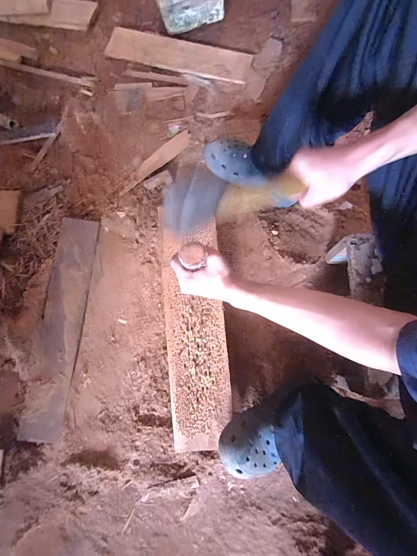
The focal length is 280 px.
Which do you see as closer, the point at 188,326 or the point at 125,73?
the point at 188,326

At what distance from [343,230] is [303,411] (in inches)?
17.55

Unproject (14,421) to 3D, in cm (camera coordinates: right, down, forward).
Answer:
(-41.8, 30.8, 59.3)

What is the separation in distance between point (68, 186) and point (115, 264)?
10.00 inches

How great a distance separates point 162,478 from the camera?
56.5 centimetres

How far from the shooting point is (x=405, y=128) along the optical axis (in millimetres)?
314

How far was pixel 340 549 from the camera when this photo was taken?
0.517 meters

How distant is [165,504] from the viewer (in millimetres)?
563

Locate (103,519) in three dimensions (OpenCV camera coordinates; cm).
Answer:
(-21.3, 49.0, 55.9)

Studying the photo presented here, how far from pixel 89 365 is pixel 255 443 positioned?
37.6 centimetres

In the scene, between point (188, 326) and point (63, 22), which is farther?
point (63, 22)

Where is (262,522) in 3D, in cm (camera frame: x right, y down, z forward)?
(10.7, 48.9, 55.1)

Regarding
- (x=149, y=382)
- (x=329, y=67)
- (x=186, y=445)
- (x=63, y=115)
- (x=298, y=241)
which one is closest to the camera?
(x=329, y=67)

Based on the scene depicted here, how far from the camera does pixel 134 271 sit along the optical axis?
0.656 m

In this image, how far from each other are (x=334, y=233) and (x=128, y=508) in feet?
2.504

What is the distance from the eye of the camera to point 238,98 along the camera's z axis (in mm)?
756

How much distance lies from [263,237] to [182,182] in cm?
25.5

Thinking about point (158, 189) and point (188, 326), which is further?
point (158, 189)

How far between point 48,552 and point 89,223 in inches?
26.83

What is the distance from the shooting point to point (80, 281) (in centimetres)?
63.3

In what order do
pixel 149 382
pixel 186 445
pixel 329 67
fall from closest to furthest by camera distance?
pixel 329 67
pixel 186 445
pixel 149 382

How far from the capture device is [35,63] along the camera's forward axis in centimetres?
77.3

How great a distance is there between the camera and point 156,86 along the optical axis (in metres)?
0.761
